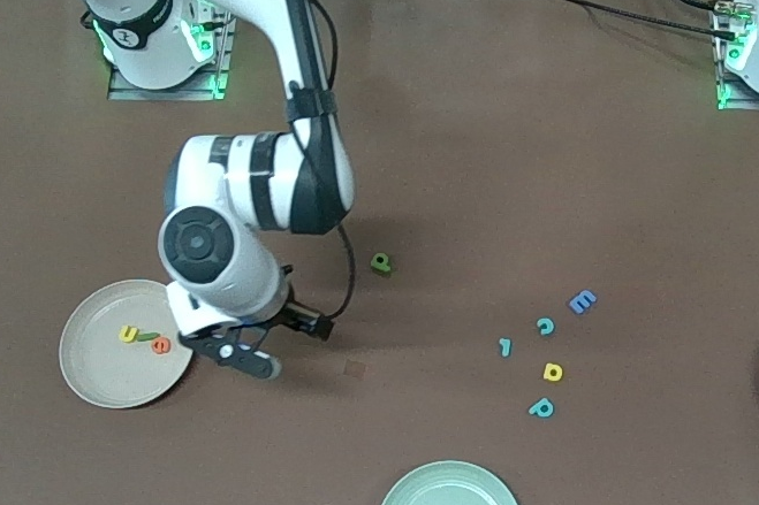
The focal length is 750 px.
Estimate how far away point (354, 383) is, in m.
1.102
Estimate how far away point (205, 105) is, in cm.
125.4
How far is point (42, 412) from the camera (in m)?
1.086
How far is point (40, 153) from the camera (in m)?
1.231
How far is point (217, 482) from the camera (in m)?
1.052
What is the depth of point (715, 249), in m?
1.173
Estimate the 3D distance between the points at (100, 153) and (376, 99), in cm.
46.0
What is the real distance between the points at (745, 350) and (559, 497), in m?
0.360
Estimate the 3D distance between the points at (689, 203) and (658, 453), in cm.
41.3
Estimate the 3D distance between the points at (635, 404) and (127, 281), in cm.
79.0
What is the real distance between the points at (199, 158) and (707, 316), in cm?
76.0
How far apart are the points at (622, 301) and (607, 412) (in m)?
0.177
